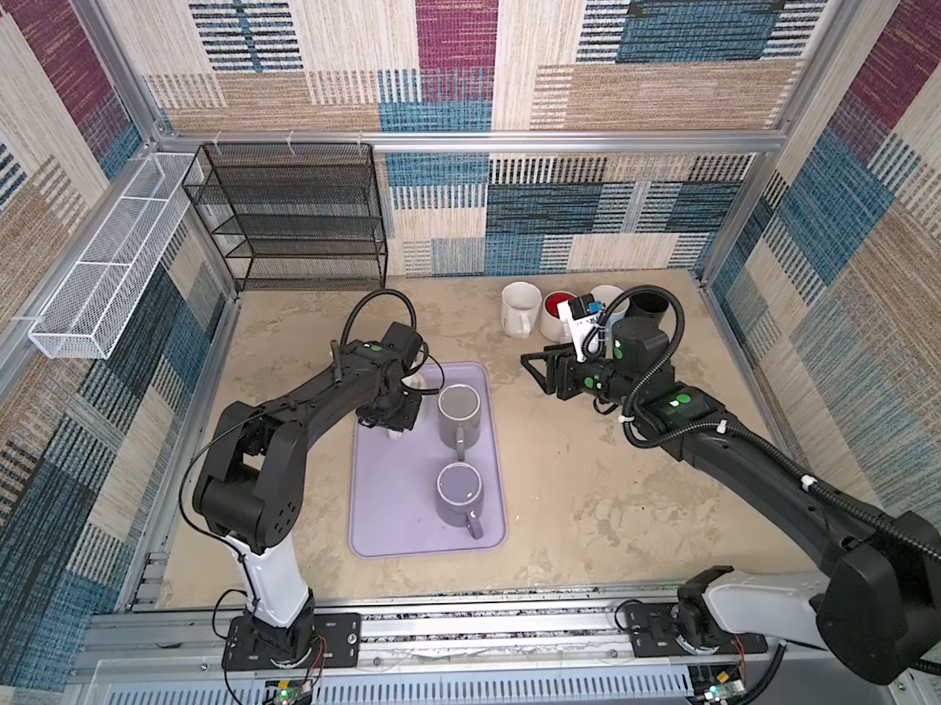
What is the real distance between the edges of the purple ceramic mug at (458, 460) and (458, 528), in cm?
10.7
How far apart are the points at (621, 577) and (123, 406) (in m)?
0.889
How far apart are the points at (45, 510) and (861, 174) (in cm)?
132.7
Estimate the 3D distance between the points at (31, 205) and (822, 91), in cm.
127.3
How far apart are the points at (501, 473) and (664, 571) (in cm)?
30.5
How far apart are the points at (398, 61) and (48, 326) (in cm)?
67.0
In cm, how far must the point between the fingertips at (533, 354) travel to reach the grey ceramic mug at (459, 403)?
16.9
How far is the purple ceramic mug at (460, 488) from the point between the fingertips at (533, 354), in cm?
24.9
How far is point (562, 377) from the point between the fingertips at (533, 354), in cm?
10.5
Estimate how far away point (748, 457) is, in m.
0.517
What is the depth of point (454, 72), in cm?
88.2
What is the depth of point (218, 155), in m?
0.955
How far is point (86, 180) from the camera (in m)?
0.787
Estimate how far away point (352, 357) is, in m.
0.667
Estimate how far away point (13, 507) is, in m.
0.644
